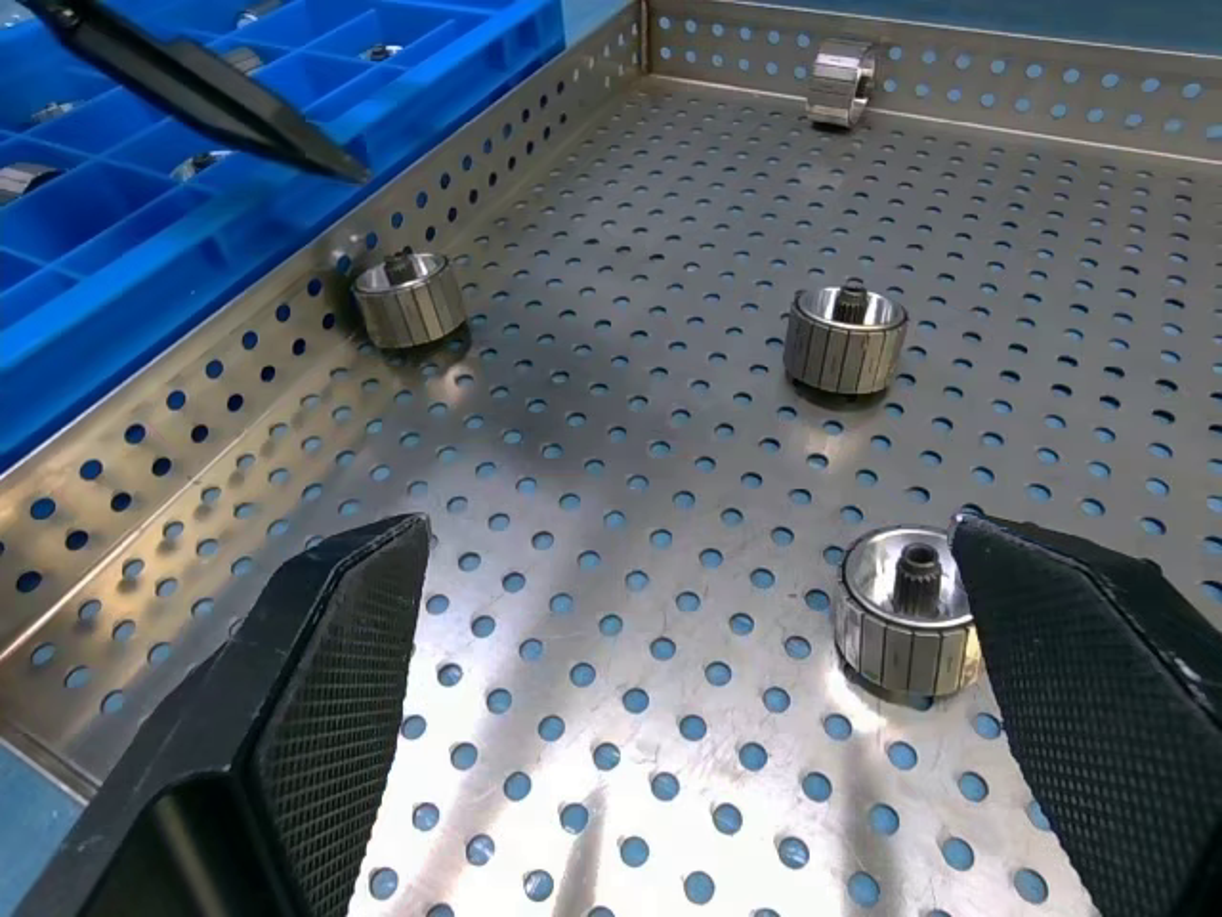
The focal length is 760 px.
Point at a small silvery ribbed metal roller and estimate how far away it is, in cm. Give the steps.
Position in the image: (846, 329)
Edges: (789, 322), (900, 350)
Span in the image = sqrt((900 - 789)**2 + (350 - 322)**2) = 114 px
Physical span ~ 3.5 cm
Distance = focal length * physical span / span in the image = 760 * 3.5 / 114 = 23.3 cm
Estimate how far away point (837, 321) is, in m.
0.237
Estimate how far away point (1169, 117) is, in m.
0.330
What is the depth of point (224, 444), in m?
0.250
